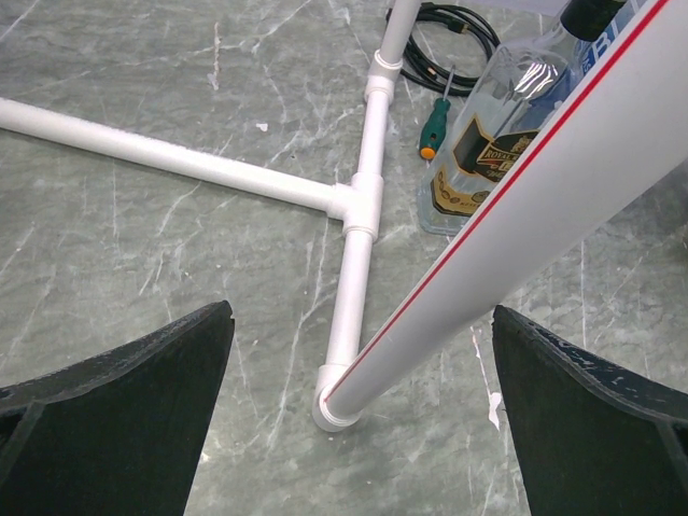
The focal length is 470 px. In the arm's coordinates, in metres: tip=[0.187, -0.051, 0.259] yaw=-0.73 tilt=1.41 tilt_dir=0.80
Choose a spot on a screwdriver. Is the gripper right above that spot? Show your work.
Screwdriver: at (431, 133)
Going straight down, the gripper lands at: (278, 434)
Offset right in the image ~ 0.127 m
Offset up in the image ~ 0.324 m
Image right, in the arm's axes = (cos(yaw), sin(yaw)) = (cos(-0.73), sin(-0.73)) = (0.745, -0.667)
Image up, in the arm's axes = (-sin(yaw), cos(yaw)) = (0.667, 0.745)
Move = offset right * image right + offset up * image up = 0.127 * (0.745, -0.667) + 0.324 * (0.667, 0.745) = (0.311, 0.157) m
Goal = tip + move = (0.187, -0.051) + (0.311, 0.157) = (0.498, 0.106) m
Distance to move = sqrt(0.311**2 + 0.157**2) = 0.348 m
Lined up (within 0.02 m)? 0.348 >= 0.02, so no
